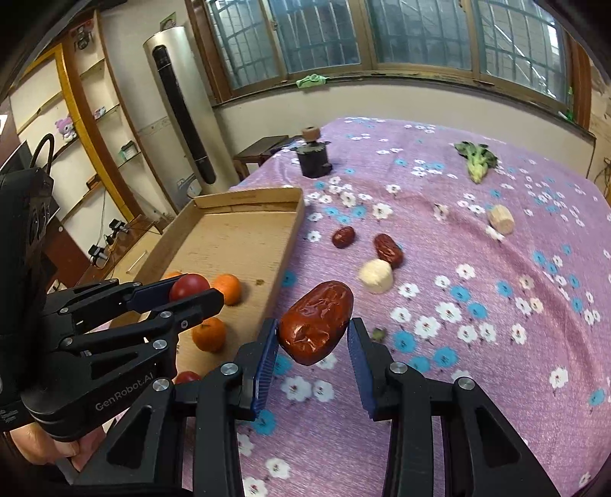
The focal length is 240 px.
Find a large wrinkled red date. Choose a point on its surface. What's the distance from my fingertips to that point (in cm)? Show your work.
Where the fingertips would meet: pixel (313, 328), depth ≈ 12.9 cm
Large wrinkled red date: pixel (316, 322), depth ≈ 10.7 cm
Ahead = object depth − fingertip depth = 10.7 − 12.9 = -2.2 cm
Right of the fingertips ≈ 0.1 cm
Down from the fingertips ≈ -0.9 cm
Distance = √(ahead² + right² + down²) = √((-2.2)² + 0.1² + (-0.9)²) = 2.4 cm
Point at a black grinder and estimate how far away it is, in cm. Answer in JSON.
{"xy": [314, 159], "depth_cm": 39.0}
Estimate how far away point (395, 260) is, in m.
0.23
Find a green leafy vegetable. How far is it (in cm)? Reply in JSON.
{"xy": [476, 161], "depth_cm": 33.4}
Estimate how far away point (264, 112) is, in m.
1.48
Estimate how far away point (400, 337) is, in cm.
19.3
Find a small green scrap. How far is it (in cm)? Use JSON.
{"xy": [378, 335], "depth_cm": 19.9}
